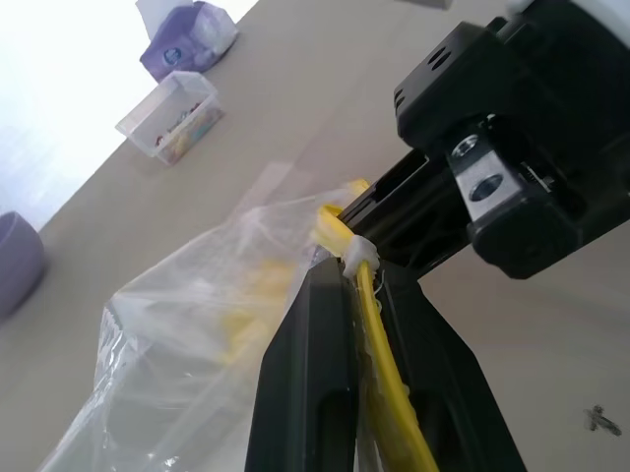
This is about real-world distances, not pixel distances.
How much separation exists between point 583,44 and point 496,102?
0.02m

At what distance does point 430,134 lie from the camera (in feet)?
0.30

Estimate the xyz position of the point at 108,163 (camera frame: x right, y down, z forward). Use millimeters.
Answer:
(-298, -106, 558)

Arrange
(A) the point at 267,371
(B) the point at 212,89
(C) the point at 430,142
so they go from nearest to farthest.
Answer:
1. (A) the point at 267,371
2. (C) the point at 430,142
3. (B) the point at 212,89

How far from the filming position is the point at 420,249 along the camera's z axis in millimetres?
113

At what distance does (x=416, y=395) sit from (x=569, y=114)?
0.208 ft

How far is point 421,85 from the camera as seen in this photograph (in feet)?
0.30

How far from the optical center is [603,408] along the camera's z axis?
105 millimetres

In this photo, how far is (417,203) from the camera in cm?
10.6

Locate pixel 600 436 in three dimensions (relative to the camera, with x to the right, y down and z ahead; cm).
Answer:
(7.5, 5.3, 10.2)

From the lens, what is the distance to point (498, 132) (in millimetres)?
85

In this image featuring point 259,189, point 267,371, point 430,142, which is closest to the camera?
point 267,371

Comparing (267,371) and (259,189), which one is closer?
(267,371)

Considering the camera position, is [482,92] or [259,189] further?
[259,189]

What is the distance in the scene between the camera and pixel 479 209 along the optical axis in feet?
0.23

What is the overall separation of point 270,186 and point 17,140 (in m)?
0.67

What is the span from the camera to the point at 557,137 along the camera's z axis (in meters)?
0.08

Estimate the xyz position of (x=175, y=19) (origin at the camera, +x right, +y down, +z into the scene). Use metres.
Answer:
(-0.203, -0.318, 0.560)

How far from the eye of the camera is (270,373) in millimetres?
63

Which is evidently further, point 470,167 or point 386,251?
point 386,251

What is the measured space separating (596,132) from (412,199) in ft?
0.14

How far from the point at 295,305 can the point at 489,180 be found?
4.3 cm

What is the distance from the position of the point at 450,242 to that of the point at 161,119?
461 millimetres
